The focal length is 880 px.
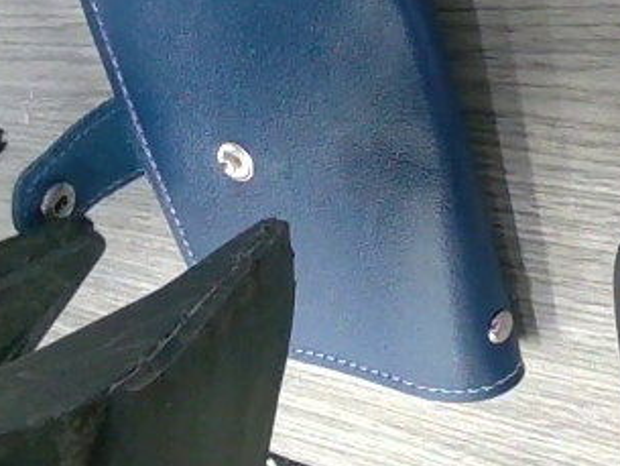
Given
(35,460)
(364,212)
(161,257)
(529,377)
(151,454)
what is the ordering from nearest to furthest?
(35,460)
(151,454)
(364,212)
(529,377)
(161,257)

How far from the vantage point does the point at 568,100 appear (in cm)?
14.6

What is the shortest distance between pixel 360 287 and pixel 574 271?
4.4cm

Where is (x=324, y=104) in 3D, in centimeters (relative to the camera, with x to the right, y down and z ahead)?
(0.3, -2.3, 16.1)

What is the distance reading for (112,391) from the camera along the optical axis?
0.083 m

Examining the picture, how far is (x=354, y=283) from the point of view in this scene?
0.184 m

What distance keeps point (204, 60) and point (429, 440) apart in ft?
0.390

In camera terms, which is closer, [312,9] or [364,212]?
[312,9]

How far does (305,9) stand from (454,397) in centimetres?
8.9

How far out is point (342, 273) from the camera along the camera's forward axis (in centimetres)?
18.5

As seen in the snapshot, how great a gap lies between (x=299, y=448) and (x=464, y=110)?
150 millimetres

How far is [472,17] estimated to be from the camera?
14.8 cm

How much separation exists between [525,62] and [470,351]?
61mm

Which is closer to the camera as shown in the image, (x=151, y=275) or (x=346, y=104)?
(x=346, y=104)

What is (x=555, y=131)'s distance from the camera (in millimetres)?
151

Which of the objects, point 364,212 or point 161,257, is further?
point 161,257

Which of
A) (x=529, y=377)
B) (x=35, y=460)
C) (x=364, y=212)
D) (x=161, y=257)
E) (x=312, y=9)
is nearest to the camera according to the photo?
(x=35, y=460)

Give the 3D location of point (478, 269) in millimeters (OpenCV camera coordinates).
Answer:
(33, 7, 167)

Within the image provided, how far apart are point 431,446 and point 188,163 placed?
10.0cm

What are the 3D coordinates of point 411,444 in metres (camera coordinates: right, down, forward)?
(0.028, 0.056, 0.240)

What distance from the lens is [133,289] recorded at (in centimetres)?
28.7

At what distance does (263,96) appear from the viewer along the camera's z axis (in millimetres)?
169

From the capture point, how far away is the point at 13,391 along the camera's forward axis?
85 mm
